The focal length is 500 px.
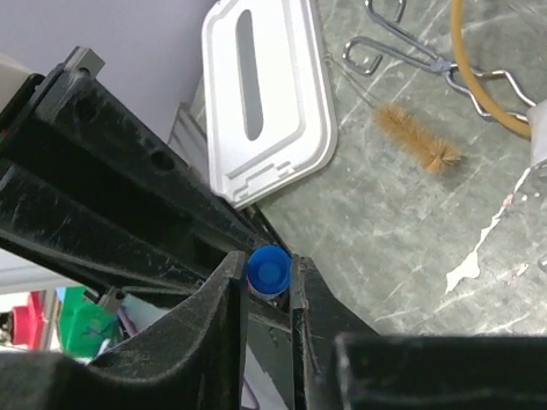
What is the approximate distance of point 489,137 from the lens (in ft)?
1.16

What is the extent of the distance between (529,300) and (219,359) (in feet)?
0.98

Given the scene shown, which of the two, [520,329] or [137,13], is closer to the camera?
[520,329]

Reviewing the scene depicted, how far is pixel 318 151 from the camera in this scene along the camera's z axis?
0.49m

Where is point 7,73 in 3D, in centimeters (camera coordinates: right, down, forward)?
(-9.2, -4.5, 17.5)

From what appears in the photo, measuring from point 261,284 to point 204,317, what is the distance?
47mm

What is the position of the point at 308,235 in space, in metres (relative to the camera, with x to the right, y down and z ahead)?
(0.037, 0.032, 0.519)

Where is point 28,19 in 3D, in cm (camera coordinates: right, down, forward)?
(-29.7, -22.6, 61.5)

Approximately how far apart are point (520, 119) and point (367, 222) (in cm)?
16.2

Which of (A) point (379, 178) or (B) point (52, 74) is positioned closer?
(B) point (52, 74)

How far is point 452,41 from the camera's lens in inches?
13.93

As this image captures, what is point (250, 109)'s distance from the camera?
58.5 cm

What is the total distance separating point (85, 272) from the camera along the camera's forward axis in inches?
8.48

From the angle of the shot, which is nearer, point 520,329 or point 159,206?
point 159,206

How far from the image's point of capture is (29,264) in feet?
1.54

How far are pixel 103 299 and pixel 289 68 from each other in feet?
1.20

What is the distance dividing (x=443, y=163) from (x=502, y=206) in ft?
0.17

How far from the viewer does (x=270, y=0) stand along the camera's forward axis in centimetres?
57.1

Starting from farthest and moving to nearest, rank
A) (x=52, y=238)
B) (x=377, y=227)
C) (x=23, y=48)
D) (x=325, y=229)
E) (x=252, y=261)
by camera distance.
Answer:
(x=23, y=48) > (x=325, y=229) > (x=377, y=227) > (x=52, y=238) > (x=252, y=261)

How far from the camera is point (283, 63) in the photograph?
21.36 inches

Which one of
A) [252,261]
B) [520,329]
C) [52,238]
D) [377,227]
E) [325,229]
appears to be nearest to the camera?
[252,261]

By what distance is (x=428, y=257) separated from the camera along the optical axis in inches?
15.45

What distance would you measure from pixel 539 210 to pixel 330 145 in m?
0.21
